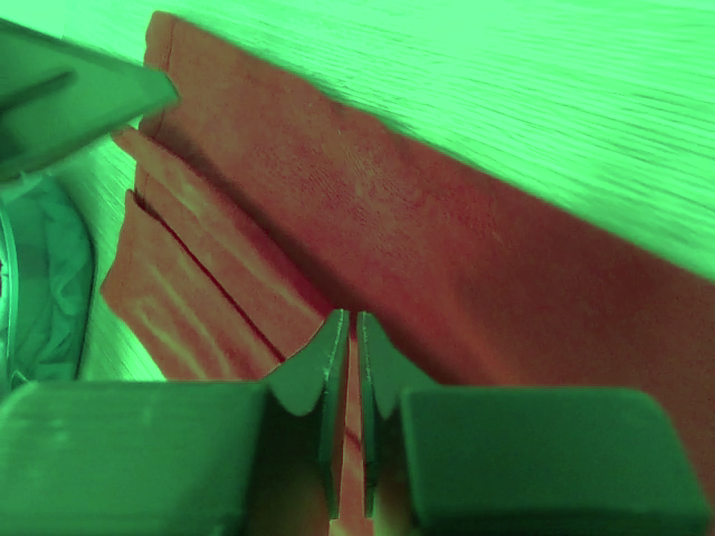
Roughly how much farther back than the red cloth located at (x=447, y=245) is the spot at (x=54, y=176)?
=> roughly 31.2 cm
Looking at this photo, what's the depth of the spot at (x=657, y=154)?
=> roughly 13.5 cm
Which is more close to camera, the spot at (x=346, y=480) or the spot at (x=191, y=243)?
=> the spot at (x=346, y=480)
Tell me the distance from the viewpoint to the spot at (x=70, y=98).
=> roughly 16.6 cm
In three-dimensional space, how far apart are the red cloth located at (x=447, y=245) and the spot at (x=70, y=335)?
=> roughly 43.1 cm
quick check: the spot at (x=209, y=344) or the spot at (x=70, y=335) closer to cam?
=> the spot at (x=209, y=344)
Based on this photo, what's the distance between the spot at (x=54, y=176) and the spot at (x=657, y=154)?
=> roughly 56.8 cm
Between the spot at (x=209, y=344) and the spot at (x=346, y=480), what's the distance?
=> roughly 13.5 cm
